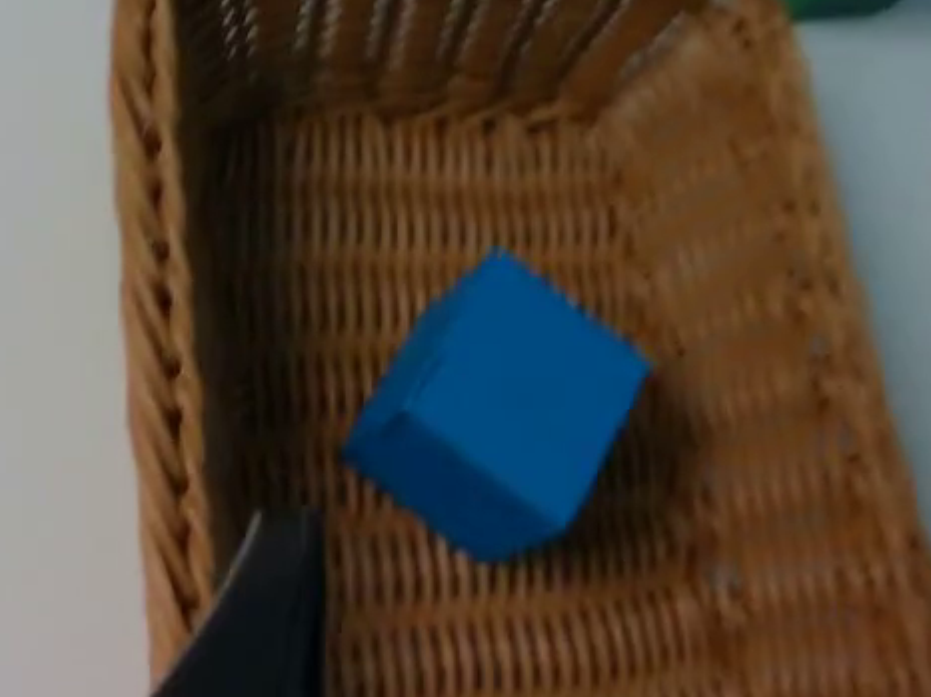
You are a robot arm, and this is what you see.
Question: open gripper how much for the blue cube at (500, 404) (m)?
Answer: 0.063 metres

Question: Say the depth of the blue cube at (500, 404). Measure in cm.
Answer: 29.9 centimetres

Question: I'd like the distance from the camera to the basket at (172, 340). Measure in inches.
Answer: 11.1 inches

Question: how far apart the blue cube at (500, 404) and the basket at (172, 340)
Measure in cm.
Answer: 8.2 centimetres

